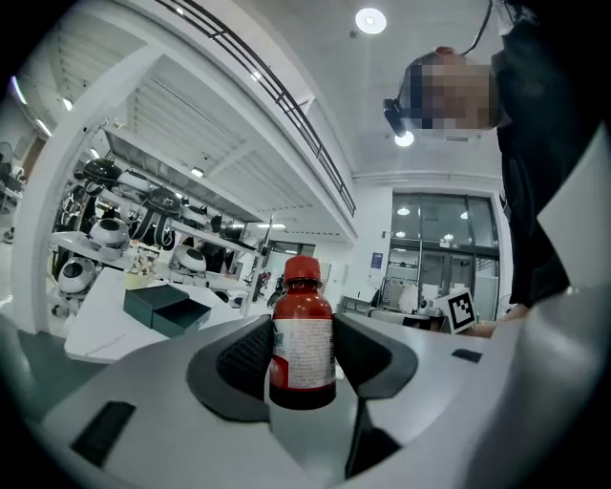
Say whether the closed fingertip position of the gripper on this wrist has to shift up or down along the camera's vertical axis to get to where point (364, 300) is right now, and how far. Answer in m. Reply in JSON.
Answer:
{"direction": "down", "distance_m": 1.445}

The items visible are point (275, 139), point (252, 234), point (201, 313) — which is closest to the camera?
point (201, 313)

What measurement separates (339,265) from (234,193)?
3.537m

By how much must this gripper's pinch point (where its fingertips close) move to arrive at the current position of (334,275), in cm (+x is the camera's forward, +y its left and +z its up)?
(398.1, -92.3, -82.5)

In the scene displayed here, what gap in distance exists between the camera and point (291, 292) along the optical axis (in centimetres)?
11.3

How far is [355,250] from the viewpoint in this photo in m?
4.211

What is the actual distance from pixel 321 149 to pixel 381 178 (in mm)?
2639

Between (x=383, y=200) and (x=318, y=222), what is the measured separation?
2.314 m

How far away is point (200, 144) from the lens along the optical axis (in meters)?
1.796

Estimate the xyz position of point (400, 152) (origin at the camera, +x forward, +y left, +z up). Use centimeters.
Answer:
(325.1, -281.5, 268.5)

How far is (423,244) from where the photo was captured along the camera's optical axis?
11.256ft

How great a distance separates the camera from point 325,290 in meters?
3.949

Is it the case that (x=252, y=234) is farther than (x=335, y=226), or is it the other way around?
(x=252, y=234)

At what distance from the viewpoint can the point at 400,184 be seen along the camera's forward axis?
3.917m

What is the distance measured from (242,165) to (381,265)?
4.088 metres

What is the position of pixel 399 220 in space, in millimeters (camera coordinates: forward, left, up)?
(3968, -3020, 791)

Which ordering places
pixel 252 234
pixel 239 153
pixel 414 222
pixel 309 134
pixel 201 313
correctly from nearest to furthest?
1. pixel 201 313
2. pixel 239 153
3. pixel 309 134
4. pixel 414 222
5. pixel 252 234

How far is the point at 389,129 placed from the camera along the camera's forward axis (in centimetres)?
276.7

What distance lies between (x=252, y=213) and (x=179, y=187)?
899 mm

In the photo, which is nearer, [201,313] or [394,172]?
[201,313]

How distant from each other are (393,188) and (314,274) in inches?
209.09

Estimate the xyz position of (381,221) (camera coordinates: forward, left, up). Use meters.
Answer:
(4.057, -2.409, 0.746)

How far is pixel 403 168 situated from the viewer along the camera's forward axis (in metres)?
3.720

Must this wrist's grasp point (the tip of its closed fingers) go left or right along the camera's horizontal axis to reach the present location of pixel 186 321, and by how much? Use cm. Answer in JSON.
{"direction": "left", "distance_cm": 47.1}

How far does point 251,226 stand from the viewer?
5.838 m

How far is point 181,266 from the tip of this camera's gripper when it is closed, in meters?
1.392

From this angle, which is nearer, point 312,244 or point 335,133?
point 335,133
